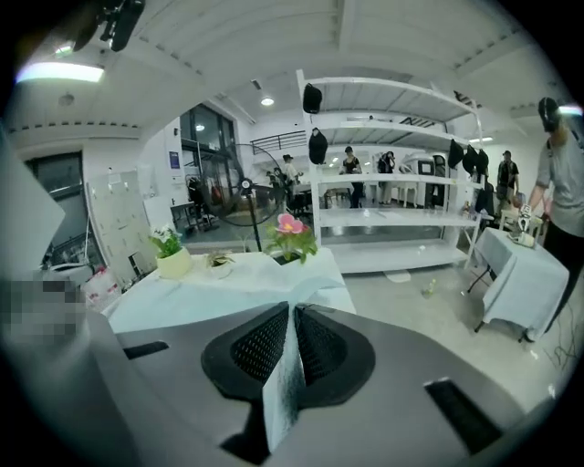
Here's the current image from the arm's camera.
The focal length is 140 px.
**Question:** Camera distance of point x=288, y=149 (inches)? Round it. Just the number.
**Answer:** 245

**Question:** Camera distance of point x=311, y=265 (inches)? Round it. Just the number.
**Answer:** 15

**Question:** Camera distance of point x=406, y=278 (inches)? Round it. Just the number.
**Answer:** 47

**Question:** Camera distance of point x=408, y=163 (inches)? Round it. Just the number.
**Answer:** 40

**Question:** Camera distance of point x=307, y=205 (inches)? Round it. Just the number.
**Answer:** 107

